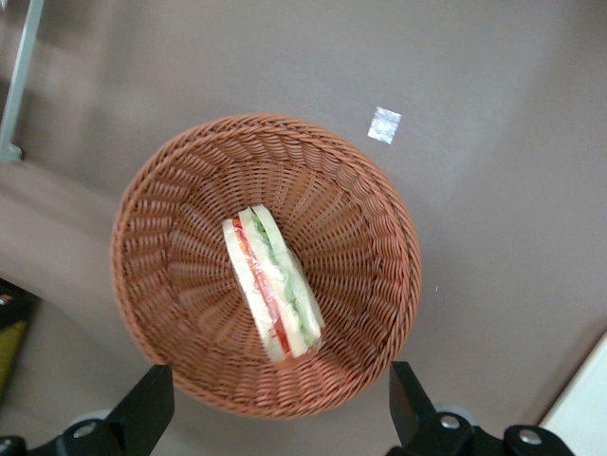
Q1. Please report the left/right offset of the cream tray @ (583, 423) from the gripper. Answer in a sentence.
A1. I need to move sideways to line up with the cream tray, and the move is 12.3in to the right.

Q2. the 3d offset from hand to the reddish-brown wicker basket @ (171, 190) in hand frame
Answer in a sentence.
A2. The arm brings its fingertips to the reddish-brown wicker basket by translating the gripper 4.7in to the left, 2.4in up and 8.2in forward.

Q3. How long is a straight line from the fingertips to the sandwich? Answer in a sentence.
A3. The gap from the gripper tips to the sandwich is around 5.5in.

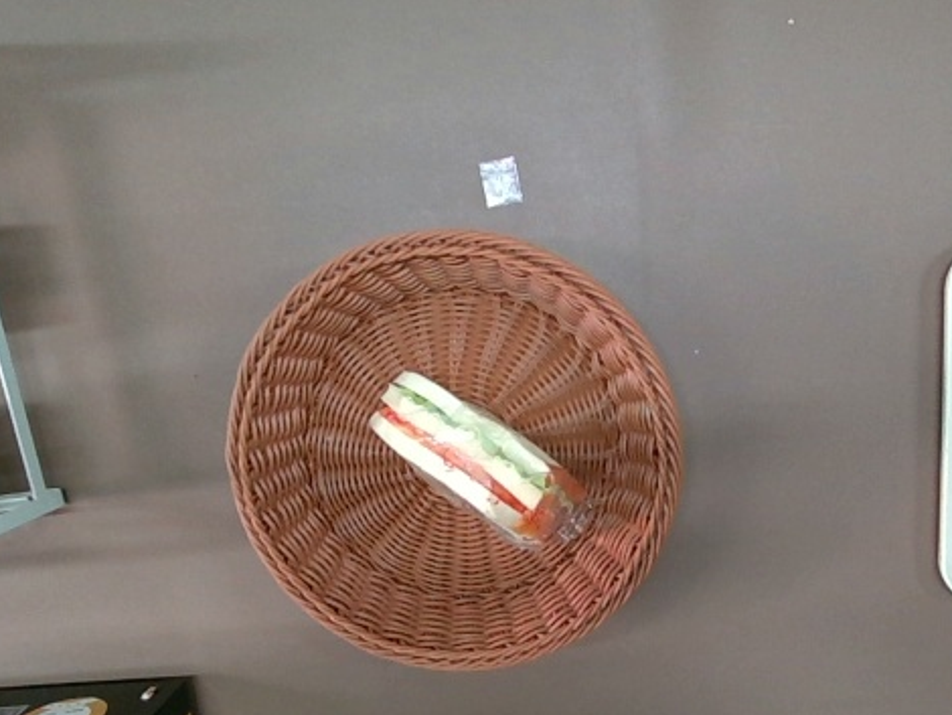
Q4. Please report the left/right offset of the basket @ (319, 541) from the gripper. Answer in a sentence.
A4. I need to move sideways to line up with the basket, and the move is 6.3in to the left.

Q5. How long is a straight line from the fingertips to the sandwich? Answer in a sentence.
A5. The gap from the gripper tips to the sandwich is around 12.1in.

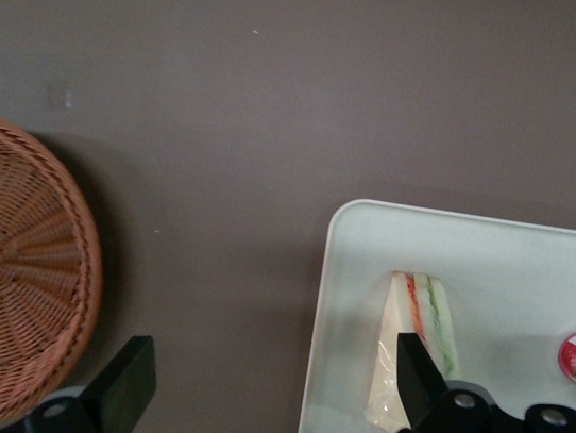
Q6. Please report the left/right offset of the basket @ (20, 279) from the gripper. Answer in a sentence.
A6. I need to move sideways to line up with the basket @ (20, 279), and the move is 10.7in to the left.

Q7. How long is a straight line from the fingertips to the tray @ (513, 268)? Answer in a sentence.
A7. The gap from the gripper tips to the tray @ (513, 268) is around 12.0in.

